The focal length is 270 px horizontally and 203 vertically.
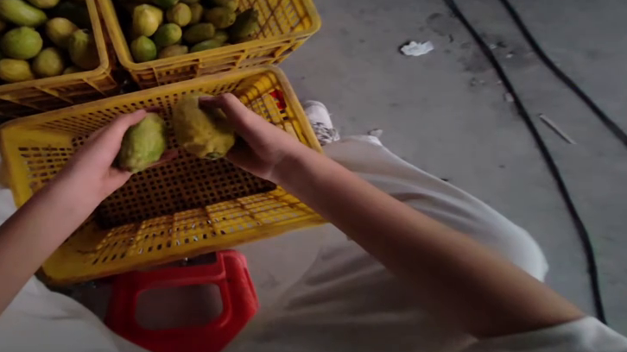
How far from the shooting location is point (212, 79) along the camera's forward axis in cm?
39.5

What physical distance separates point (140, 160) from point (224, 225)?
0.310 metres

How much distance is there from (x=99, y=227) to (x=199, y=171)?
30.1cm

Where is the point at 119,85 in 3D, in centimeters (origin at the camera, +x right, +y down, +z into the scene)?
(-34.3, -22.3, 40.6)

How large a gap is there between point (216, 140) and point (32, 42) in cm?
45.3

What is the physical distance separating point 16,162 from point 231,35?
58.5cm

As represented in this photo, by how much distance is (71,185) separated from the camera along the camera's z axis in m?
0.171

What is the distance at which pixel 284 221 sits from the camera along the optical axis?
1.603 feet

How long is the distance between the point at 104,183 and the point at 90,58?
1.162 feet

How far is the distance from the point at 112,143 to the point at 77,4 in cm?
49.3

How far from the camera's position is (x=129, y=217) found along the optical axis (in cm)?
58.1

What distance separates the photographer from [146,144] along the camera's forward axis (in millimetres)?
217

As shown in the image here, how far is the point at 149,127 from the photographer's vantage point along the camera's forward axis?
0.718ft

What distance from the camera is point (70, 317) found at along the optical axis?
10.84 inches

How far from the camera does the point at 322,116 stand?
2.291 ft

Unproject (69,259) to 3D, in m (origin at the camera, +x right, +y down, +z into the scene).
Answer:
(-0.399, 0.215, 0.393)

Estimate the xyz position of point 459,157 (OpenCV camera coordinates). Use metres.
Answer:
(0.334, -0.077, 0.943)

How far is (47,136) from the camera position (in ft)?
1.184
